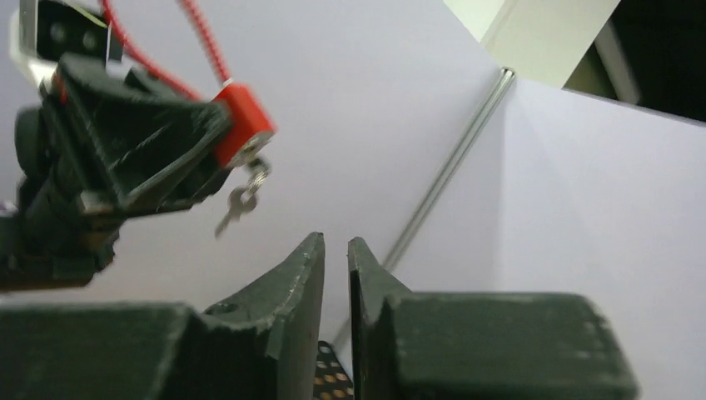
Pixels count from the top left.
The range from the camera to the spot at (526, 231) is 79.6 cm.
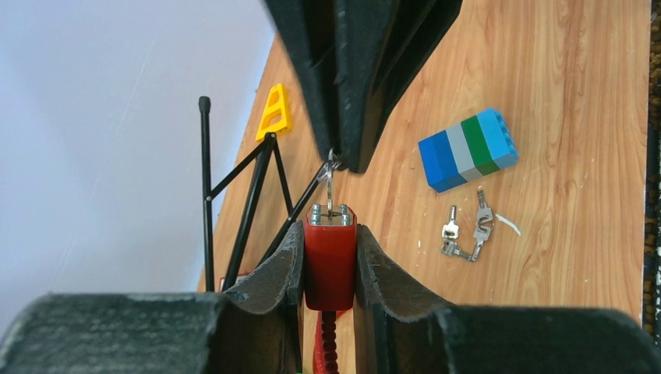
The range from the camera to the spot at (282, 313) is 7.0 cm.
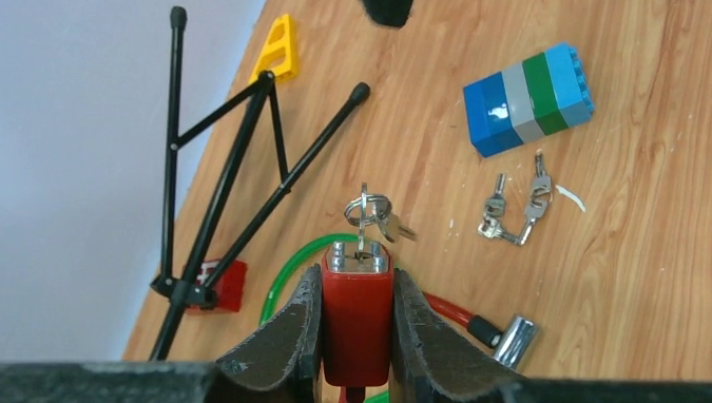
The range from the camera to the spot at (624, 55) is 38.1 cm.
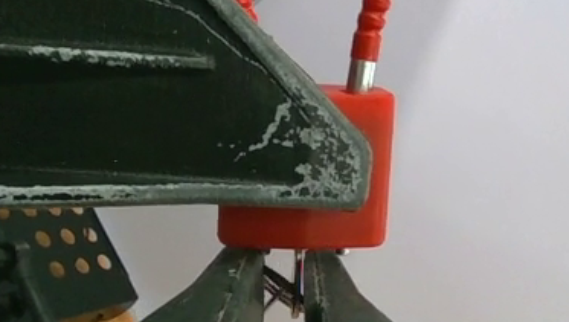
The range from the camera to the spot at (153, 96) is 10.7 cm.
